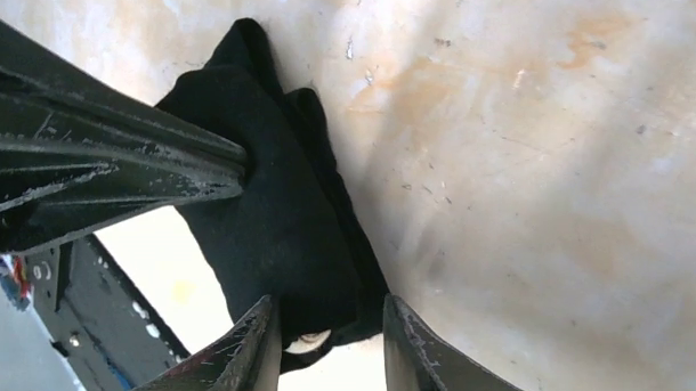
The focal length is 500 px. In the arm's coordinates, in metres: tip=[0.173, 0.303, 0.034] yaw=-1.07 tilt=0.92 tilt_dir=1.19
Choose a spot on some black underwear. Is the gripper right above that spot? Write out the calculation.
Black underwear: at (274, 222)
Going straight down, the gripper lands at: (334, 304)
Gap right in the picture ≈ -0.015 m
Gap up in the picture ≈ 0.024 m
Picture right, in the arm's axes = (cos(yaw), sin(yaw)) = (cos(-1.07), sin(-1.07)) = (0.480, -0.877)
Picture up, in the arm's axes = (-sin(yaw), cos(yaw)) = (0.877, 0.480)
Move = gap right × picture right + gap up × picture up = -0.015 × (0.480, -0.877) + 0.024 × (0.877, 0.480) = (0.014, 0.025) m
Target = tip + move = (0.173, 0.303) + (0.014, 0.025) = (0.187, 0.328) m
Distance to move = √(0.014² + 0.025²) = 0.029 m
Lined up (within 0.02 m)? 0.029 ≥ 0.02, so no
